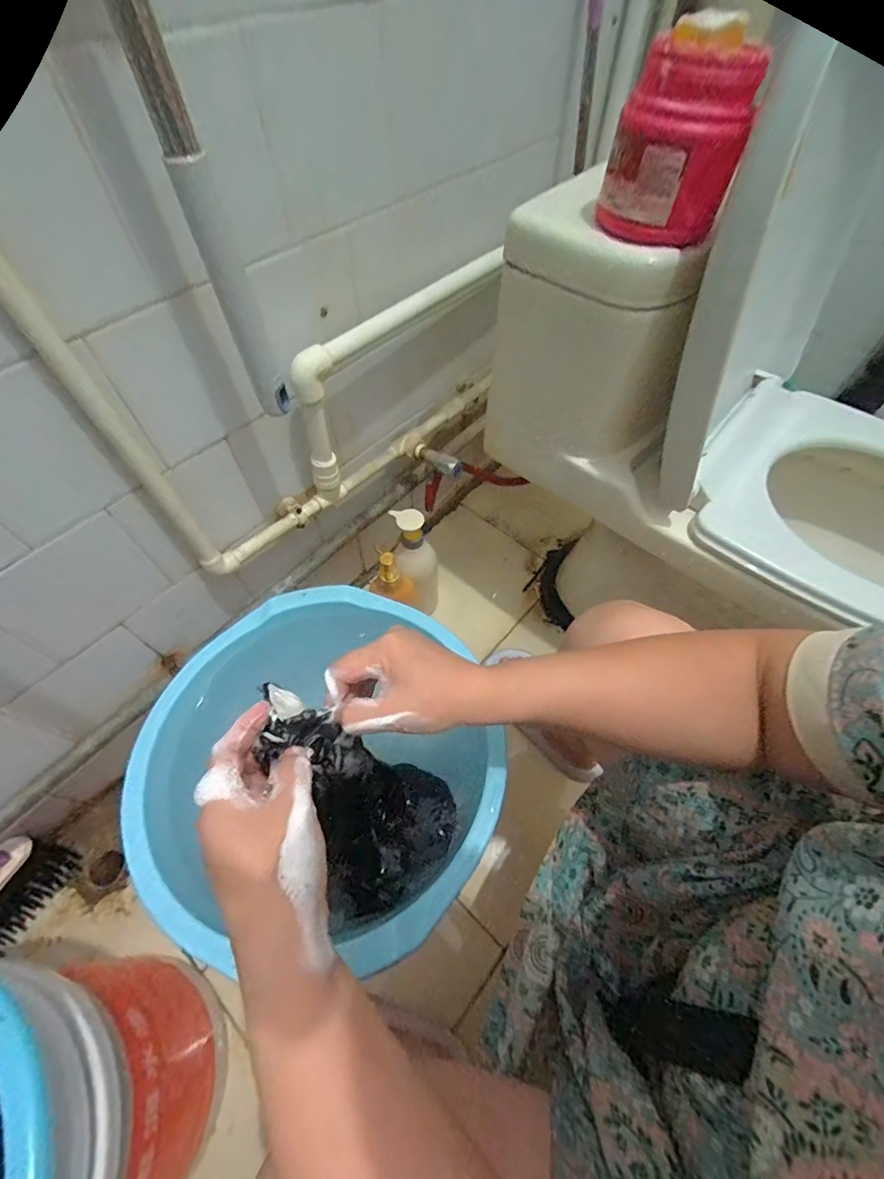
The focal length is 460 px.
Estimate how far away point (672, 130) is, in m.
0.31
